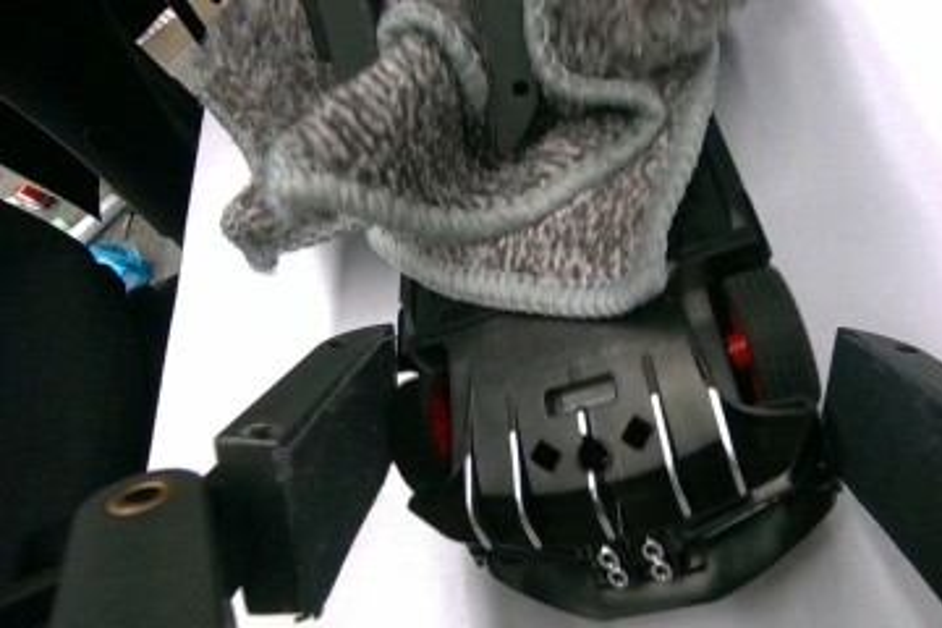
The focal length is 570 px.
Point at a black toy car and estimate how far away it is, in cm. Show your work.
Pixel: (605, 446)
Opposite edges: (415, 490), (802, 323)
Size in the image = sqrt((802 - 415)^2 + (490 - 323)^2) = 421 px
Real size: about 5.8 cm
Distance = focal length * real size / size in the image = 570 * 5.8 / 421 = 7.9 cm
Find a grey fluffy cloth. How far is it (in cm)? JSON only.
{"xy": [524, 231], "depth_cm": 9.8}
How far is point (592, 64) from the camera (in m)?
0.096
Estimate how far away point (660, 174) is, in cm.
9.5
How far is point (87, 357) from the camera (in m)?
0.222
